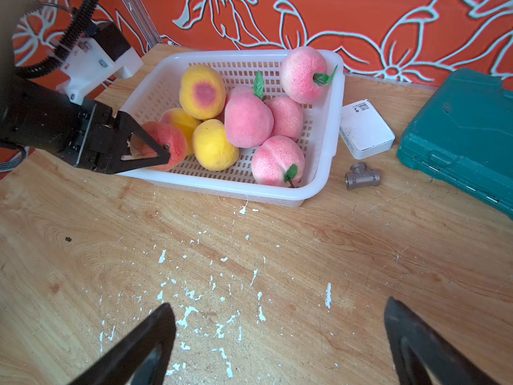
1. The length of the metal tee fitting is what? (Unit: m) A rough figure will do.
0.05
2. From this photo, how wide is the metal tee fitting? (Unit: m) A rough figure will do.
0.04
3. How far off is the small white box from whoever took this picture? (Unit: m) A rough figure will do.
0.37
4. Say which is more distant from the camera: the metal tee fitting or the white basket.
metal tee fitting
5. Estimate the camera's range to the red-orange peach. (Unit: m) A rough figure will do.
0.31
